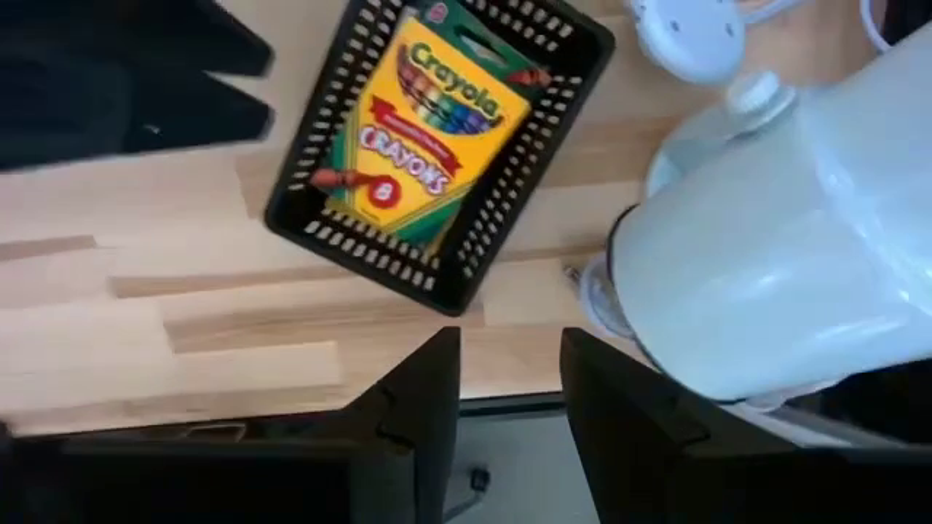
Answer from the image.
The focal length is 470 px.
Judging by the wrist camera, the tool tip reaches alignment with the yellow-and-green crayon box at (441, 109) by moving up.
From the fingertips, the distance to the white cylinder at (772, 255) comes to 4.1 inches.
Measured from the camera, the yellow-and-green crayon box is 9.2 inches away.
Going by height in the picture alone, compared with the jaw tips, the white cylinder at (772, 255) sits higher.
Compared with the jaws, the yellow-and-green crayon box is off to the left.
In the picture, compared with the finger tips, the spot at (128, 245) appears higher.
